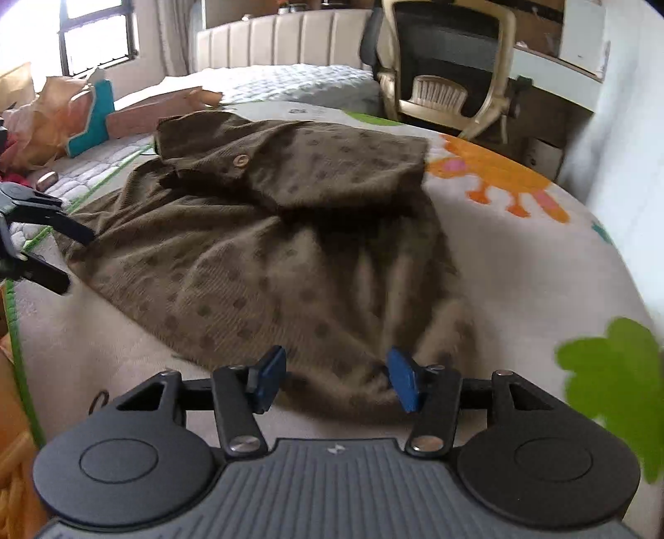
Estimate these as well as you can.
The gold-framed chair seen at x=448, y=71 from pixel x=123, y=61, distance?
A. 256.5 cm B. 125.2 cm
A
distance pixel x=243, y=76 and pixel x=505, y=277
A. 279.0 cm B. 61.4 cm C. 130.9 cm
C
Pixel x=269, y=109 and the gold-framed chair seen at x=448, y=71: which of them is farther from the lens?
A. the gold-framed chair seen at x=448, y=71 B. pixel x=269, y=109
A
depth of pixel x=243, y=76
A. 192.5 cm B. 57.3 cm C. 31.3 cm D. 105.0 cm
D
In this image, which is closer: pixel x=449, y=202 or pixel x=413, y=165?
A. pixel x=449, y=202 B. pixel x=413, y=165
B
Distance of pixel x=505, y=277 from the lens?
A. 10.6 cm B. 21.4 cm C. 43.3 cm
B
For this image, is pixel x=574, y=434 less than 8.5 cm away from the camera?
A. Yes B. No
A
